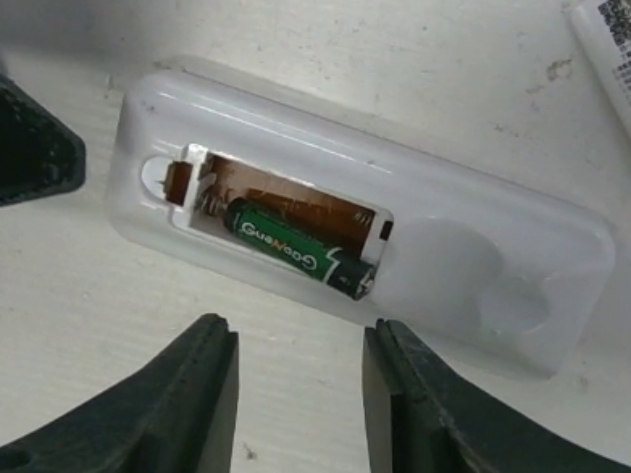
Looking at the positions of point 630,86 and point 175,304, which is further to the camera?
point 175,304

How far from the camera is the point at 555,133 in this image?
0.588 ft

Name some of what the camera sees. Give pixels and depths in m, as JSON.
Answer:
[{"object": "white remote control", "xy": [473, 259], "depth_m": 0.172}]

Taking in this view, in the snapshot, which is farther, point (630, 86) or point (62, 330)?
point (62, 330)

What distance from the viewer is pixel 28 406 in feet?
0.805

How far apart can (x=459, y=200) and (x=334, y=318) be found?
5.9 centimetres

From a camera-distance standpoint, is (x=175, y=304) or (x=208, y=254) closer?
(x=208, y=254)

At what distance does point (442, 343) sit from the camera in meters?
0.187

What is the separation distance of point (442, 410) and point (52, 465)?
48mm

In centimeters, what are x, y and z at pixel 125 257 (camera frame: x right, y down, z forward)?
(-5.9, 0.7, 21.8)

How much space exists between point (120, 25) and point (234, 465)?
144 mm

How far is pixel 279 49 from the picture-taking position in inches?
7.38

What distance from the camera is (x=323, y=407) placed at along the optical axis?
8.66 inches

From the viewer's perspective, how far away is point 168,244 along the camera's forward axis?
0.627 ft

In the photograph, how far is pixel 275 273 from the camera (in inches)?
7.45

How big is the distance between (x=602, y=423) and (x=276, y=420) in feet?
0.323

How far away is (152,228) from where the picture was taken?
19.0 cm

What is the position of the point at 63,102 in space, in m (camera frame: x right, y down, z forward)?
(-0.074, -0.039, 0.205)
